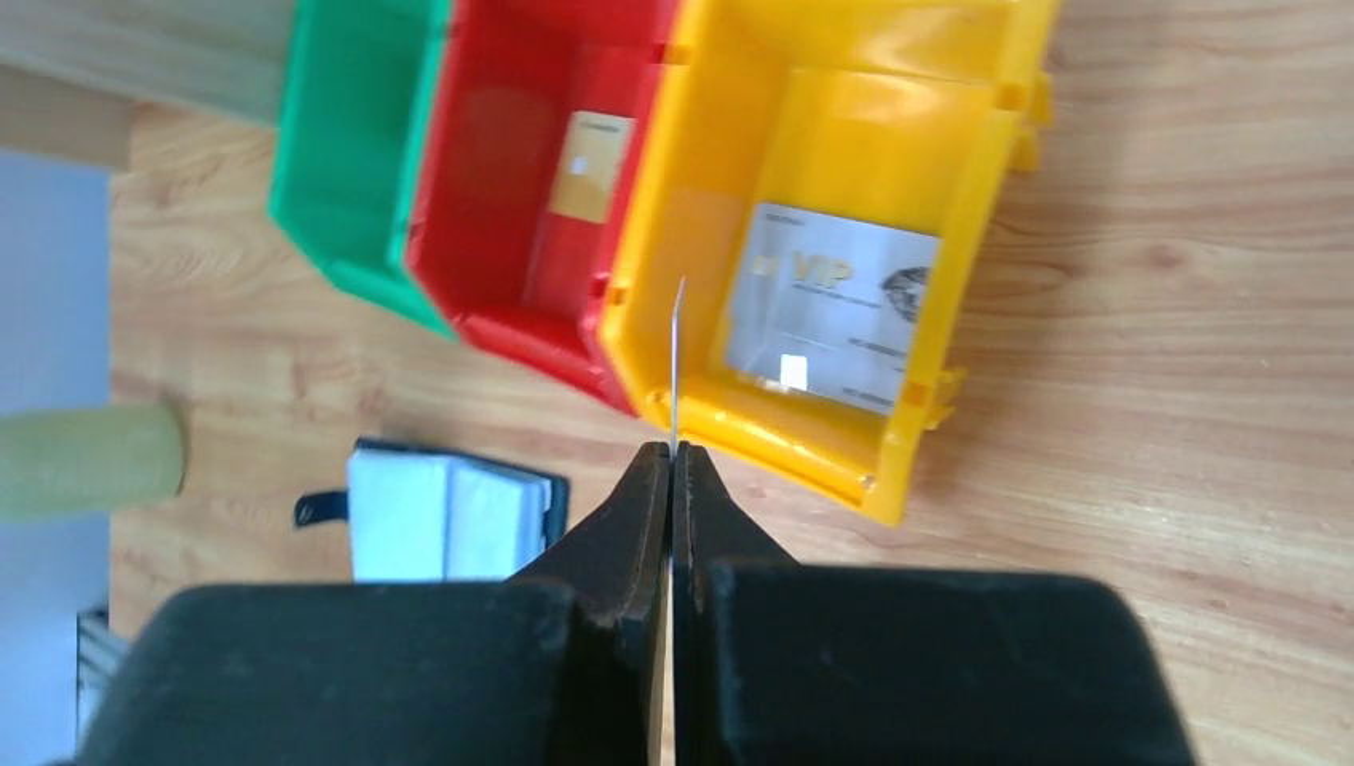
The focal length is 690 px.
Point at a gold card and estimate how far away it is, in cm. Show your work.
Position in the image: (599, 131)
Endpoints: (577, 217), (603, 115)
Size in the image = √((603 - 577)² + (217 - 115)²) = 105 px
True size ≈ 5.3 cm
Depth = focal length × true size / size in the image = 690 × 5.3 / 105 = 34.8 cm
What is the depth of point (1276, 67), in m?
0.219
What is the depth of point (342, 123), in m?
0.383
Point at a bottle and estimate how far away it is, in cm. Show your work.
Position in the image: (87, 458)
Endpoints: (86, 409), (94, 508)
Size in the image = √((94 - 86)² + (508 - 409)²) = 99 px
True size ≈ 8.0 cm
Depth = focal length × true size / size in the image = 690 × 8.0 / 99 = 55.8 cm
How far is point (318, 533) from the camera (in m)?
0.495
